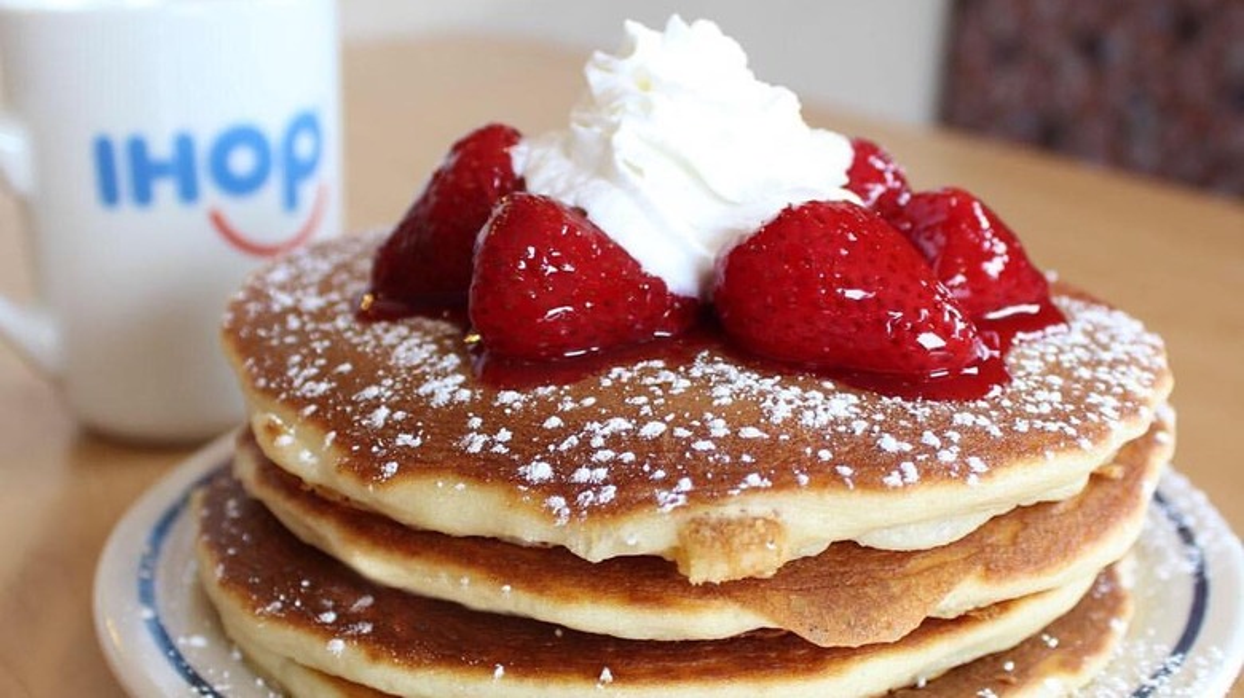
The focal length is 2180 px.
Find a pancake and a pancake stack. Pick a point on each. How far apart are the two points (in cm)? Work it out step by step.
Pancake: at (664, 432), depth: about 28.9 cm
Pancake stack: at (667, 507), depth: about 27.7 cm
Gap across the image: about 0.9 cm
Depth gap = 28.9 - 27.7 = 1.2 cm
Straight-line distance = sqrt(gap across the image^2 + depth gap^2) = sqrt(0.9^2 + 1.2^2) = 1.5 cm
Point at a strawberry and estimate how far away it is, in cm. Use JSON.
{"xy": [839, 297], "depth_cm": 29.9}
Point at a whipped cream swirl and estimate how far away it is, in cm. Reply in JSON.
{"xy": [683, 150], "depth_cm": 32.1}
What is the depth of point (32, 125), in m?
0.397
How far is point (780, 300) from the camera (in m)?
0.300
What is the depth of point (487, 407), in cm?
29.9
